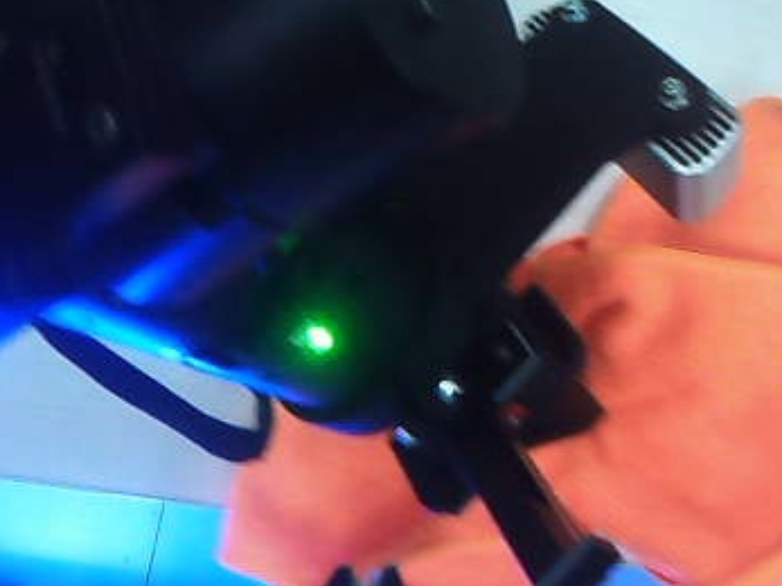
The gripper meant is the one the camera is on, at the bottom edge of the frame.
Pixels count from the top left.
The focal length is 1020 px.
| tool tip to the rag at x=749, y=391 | 23.7 centimetres |
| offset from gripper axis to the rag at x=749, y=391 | right 9.3 centimetres, down 13.4 centimetres |
